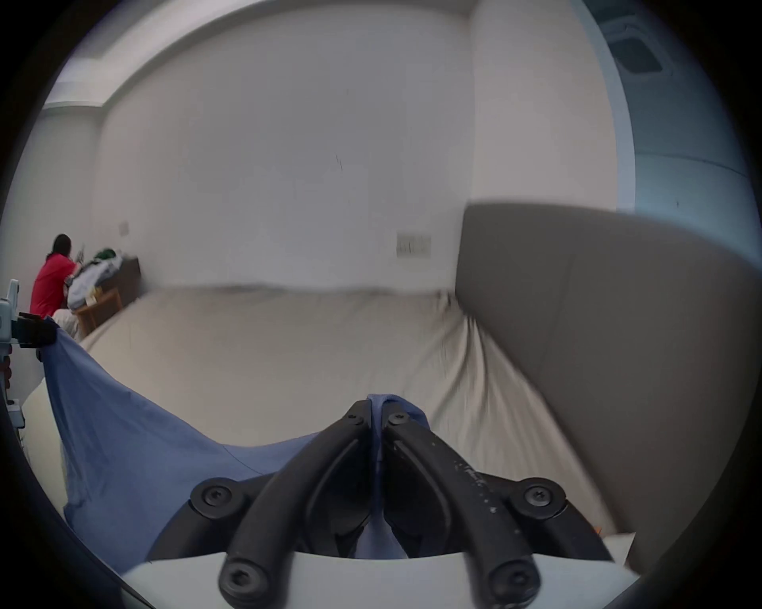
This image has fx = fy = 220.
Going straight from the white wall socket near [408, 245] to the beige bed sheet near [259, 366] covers 88 centimetres.
